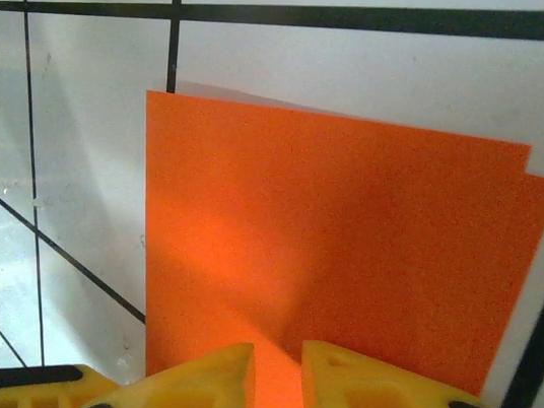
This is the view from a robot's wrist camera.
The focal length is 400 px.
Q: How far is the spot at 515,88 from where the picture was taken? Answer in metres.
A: 0.061 m.
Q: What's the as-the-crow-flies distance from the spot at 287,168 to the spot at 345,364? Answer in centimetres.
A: 4.3 cm.
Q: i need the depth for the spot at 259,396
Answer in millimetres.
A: 105 mm.
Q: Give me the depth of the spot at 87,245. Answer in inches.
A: 6.3 in.
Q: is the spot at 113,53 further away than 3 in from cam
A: Yes.
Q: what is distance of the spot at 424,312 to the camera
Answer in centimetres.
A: 7.5 cm.
